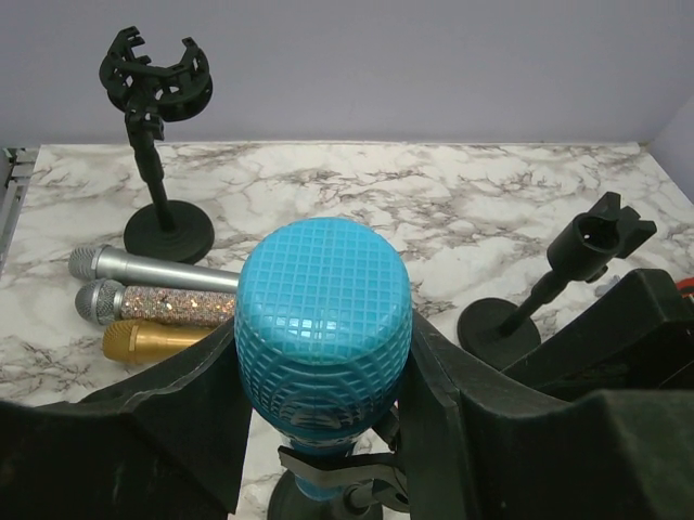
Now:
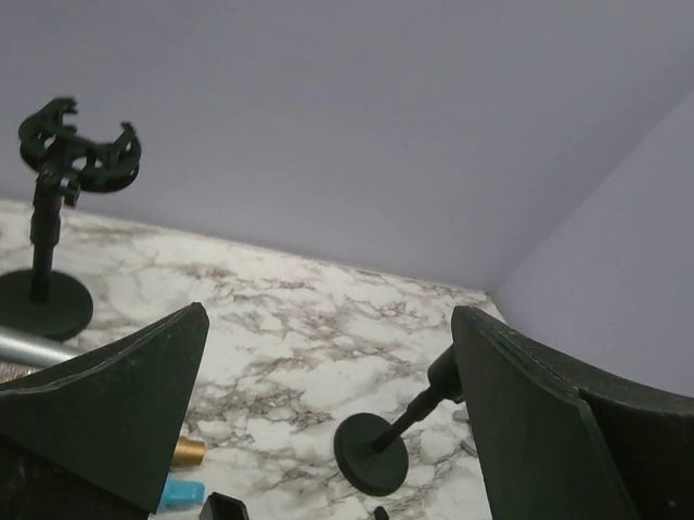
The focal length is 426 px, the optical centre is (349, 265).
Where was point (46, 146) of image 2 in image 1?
[128, 84]
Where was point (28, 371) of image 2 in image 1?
[170, 294]
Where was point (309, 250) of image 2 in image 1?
[413, 133]
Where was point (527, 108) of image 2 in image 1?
out of view
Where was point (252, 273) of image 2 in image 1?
[355, 169]
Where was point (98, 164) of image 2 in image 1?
[173, 89]
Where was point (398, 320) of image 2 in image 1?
[523, 193]
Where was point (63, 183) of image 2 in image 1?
[147, 118]
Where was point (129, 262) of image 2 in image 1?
[237, 180]
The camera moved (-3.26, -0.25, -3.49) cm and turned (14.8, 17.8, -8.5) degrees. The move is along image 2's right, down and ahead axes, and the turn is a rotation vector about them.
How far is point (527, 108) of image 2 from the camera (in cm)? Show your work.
In image 1: out of view, so can't triangulate
Depth by eye ≈ 73.3 cm
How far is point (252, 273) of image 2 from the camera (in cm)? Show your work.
In image 1: (355, 169)
Lens distortion: small
Corrected for the turn = (355, 169) rotated by (-14.8, -17.8, 8.5) degrees = (227, 271)
Parallax in x = 227 - 252 = -25 px
Pixels from centre = 227 - 349 = -122 px
Depth = (focal length × move right - pixels from centre × move ahead) / parallax = (426 × (-3.26) - (-122) × (-3.49)) / (-25) = (-1388.76 - 425.78) / (-25) = -1814.54 / (-25) = 72.6 cm
